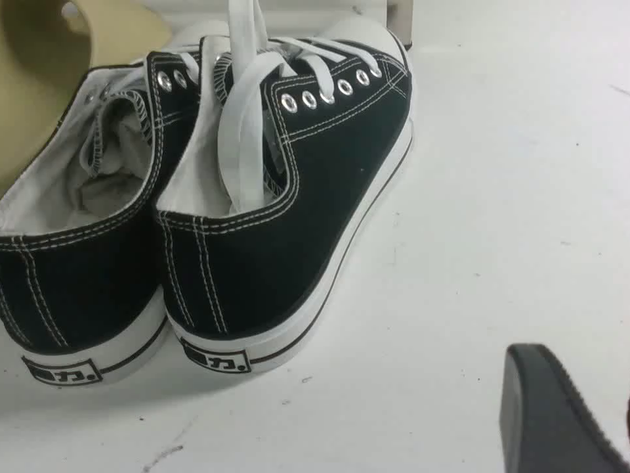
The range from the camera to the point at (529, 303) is 27.4 cm.
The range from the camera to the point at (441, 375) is 25.0 cm.
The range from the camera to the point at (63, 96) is 41.2 cm.
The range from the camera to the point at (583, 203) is 32.2 cm.
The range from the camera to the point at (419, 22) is 51.3 cm.
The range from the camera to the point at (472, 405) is 23.8 cm.
